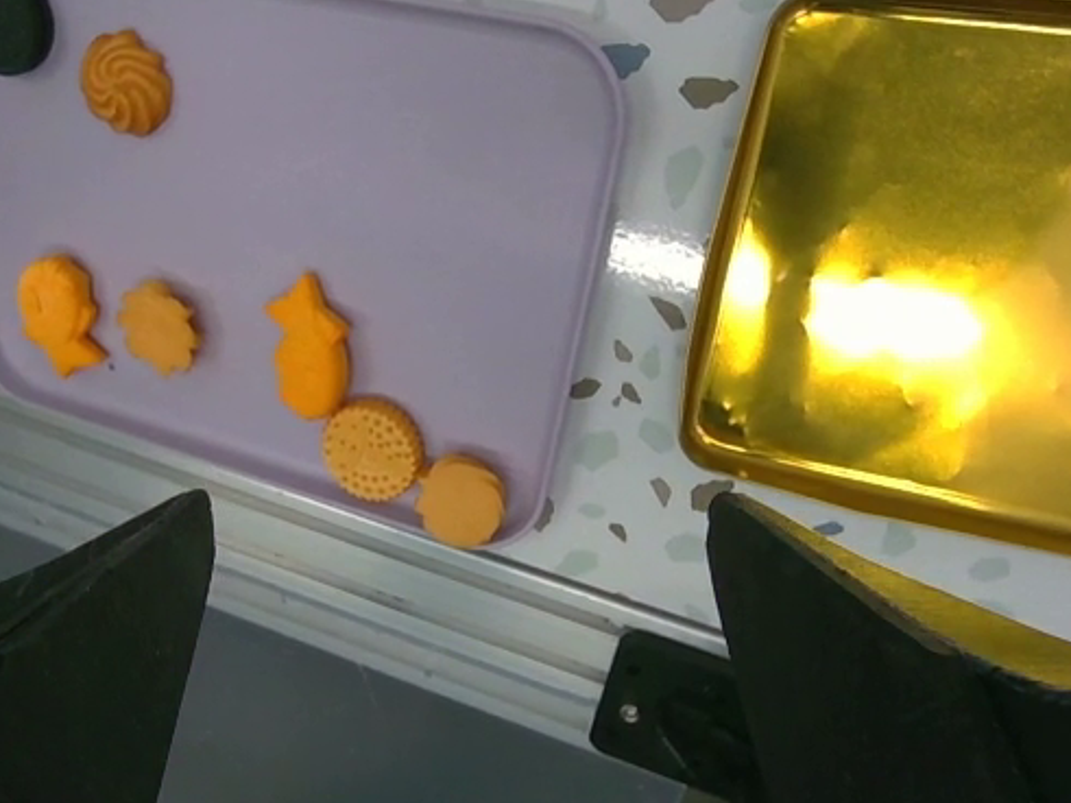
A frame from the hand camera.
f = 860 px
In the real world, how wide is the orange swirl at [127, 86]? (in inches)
1.6 in
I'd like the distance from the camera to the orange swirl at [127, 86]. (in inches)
13.9 in
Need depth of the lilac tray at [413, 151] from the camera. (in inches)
13.3 in
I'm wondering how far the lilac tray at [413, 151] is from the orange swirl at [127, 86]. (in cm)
12.5 cm
